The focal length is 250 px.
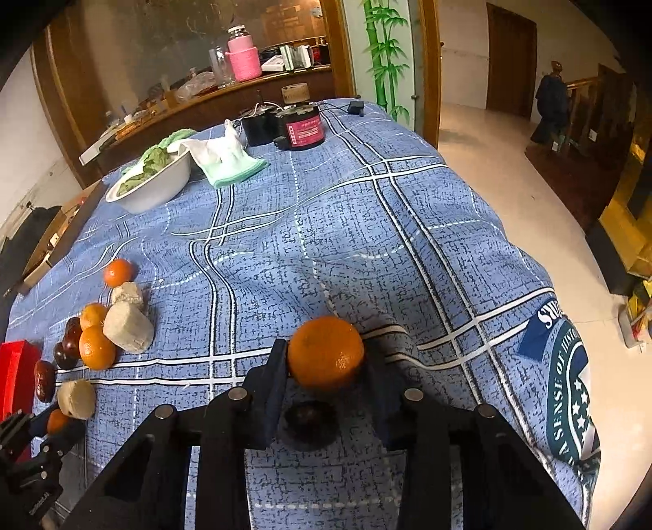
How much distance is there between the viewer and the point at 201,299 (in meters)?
0.165

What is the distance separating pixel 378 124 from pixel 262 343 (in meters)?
0.293

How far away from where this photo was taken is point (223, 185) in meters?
0.253

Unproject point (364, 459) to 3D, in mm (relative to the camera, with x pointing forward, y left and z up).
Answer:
(92, -19, -81)

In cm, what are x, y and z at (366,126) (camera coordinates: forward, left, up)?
(27.8, -5.8, 20.1)

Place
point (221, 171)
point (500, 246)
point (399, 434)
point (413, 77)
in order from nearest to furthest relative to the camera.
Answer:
point (399, 434)
point (500, 246)
point (221, 171)
point (413, 77)

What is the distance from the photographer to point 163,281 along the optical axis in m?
0.185

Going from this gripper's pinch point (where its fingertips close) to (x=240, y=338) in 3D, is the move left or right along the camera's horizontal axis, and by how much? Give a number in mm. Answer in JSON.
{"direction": "left", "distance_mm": 50}

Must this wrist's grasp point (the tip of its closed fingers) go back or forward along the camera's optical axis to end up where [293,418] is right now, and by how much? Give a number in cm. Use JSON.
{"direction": "back", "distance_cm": 3.6}

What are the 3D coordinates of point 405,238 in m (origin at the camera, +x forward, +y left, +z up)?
(0.160, -0.056, 0.028)

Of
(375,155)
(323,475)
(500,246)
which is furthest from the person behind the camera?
(375,155)

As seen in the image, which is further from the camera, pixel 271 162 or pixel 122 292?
pixel 271 162

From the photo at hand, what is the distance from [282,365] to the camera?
0.316 ft

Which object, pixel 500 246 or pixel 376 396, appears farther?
pixel 500 246

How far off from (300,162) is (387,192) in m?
0.132

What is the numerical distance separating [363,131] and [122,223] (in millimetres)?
335

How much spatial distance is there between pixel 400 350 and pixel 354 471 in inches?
2.39

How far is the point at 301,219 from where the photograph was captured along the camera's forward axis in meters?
0.184

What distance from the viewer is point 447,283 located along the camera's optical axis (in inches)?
5.05

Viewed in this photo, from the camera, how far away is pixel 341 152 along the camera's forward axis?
0.249 metres

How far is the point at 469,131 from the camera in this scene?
6.527 ft

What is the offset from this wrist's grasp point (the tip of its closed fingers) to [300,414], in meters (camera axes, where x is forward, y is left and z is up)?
(-0.036, 0.010, -0.019)

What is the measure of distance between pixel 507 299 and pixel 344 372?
0.326 feet

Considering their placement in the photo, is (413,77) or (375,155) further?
(413,77)

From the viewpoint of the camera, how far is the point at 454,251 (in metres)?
0.135

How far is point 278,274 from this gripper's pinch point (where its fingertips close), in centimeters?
4.7

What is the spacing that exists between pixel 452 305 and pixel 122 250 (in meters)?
0.301
